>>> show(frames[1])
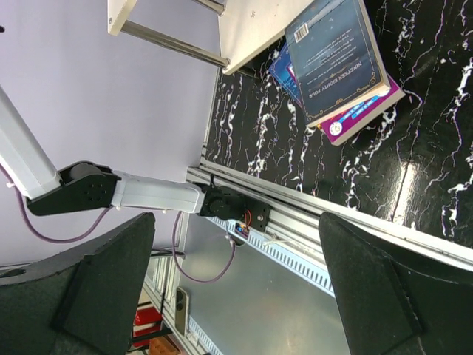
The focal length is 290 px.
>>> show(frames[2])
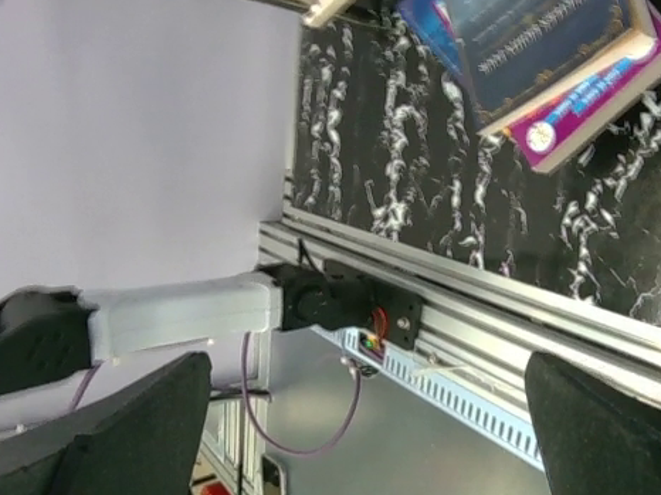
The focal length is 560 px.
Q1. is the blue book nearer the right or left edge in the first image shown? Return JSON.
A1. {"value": "right"}

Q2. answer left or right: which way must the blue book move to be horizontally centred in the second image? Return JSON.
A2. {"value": "left"}

